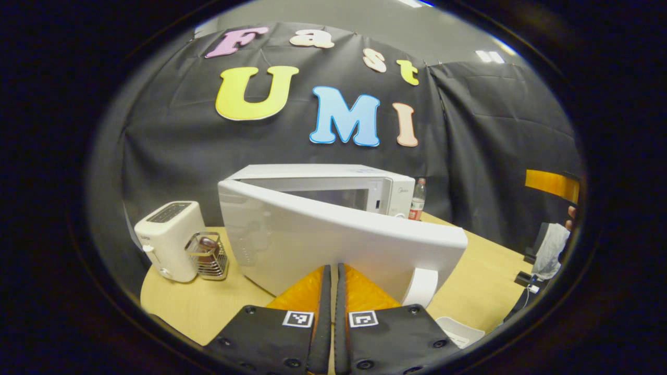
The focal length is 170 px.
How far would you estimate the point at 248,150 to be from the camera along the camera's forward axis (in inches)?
21.70

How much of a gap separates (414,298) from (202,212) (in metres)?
0.72

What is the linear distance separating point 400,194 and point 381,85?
0.79 m

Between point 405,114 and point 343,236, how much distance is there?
3.321 ft

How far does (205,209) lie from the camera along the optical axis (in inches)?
20.09

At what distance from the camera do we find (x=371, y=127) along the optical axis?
766mm

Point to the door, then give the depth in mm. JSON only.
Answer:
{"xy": [334, 237], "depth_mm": 136}

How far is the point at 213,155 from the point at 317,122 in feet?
1.46

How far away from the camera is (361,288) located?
0.10 meters

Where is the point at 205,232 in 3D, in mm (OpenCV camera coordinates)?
(-364, 131, 353)

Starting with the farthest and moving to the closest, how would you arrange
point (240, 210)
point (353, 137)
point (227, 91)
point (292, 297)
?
1. point (353, 137)
2. point (227, 91)
3. point (240, 210)
4. point (292, 297)

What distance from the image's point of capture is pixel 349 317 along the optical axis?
6.2cm

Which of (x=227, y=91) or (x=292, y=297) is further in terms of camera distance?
(x=227, y=91)

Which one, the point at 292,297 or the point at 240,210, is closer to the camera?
the point at 292,297

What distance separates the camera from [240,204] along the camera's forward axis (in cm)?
19.5

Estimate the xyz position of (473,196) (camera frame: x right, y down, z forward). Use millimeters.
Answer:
(930, 39, 832)

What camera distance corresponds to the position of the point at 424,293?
3.31 inches

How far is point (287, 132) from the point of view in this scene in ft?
1.98
